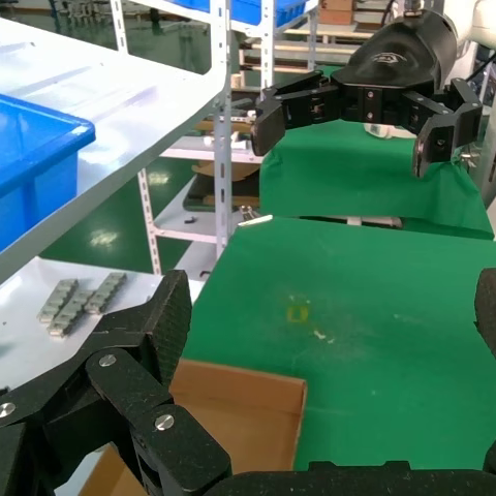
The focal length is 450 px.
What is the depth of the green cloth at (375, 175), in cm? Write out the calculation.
True size ≈ 62.8 cm
Edge pixels: (264, 163), (474, 186)
Apparent size = √((474 - 264)² + (186 - 163)²) = 211 px
Distance from the camera = focal length × true size / apparent size = 450 × 62.8 / 211 = 133.9 cm
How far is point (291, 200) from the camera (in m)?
1.428
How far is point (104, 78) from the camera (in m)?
0.656
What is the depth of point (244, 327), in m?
0.653
